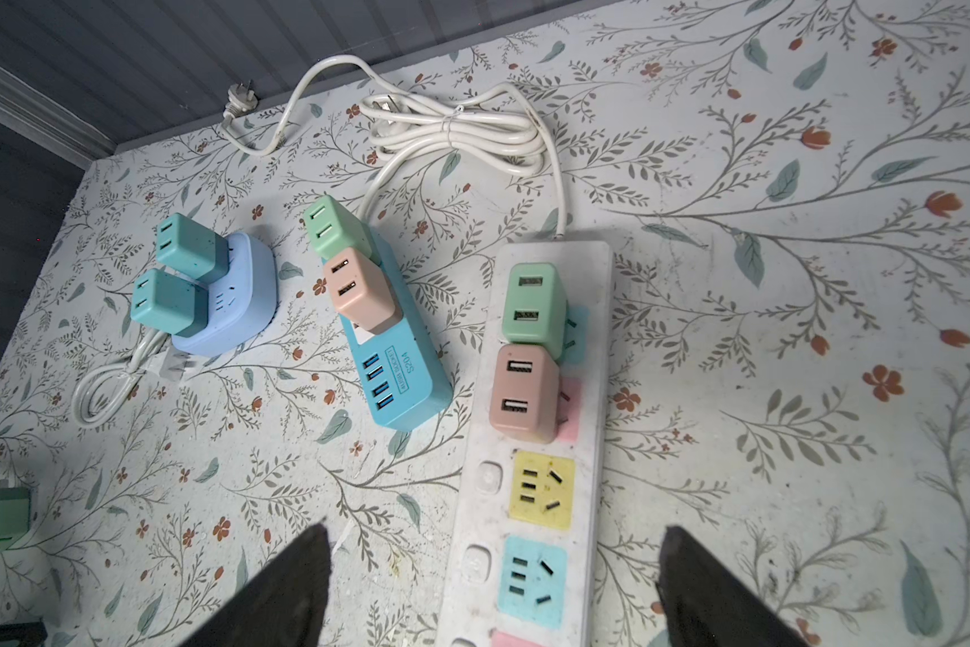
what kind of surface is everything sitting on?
A light floral-patterned surface

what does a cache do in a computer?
It keeps frequently used data close by so it can be accessed faster.

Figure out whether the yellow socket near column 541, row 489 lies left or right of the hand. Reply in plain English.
Looks like right.

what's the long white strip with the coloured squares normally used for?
It's used to power several electrical devices from one wall outlet.

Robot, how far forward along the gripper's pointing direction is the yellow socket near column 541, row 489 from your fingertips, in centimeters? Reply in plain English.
The yellow socket near column 541, row 489: 8.7 cm.

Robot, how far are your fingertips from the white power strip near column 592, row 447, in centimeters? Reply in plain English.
It's 12.4 cm.

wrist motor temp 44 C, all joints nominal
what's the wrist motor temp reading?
The wrist motor temperature is 44 C.

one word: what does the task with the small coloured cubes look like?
Plugging

